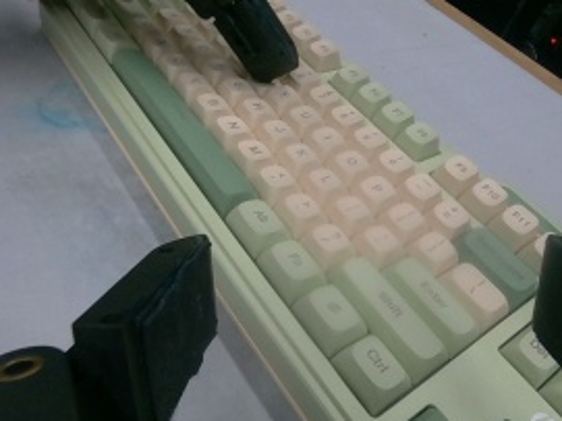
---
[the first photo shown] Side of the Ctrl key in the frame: right.
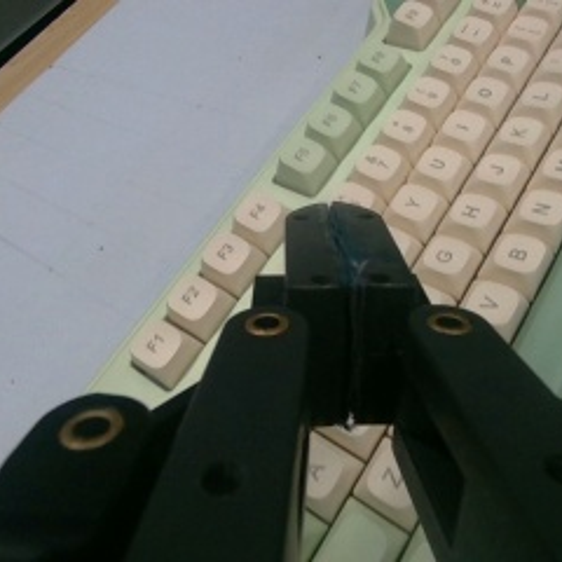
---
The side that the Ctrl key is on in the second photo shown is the left.
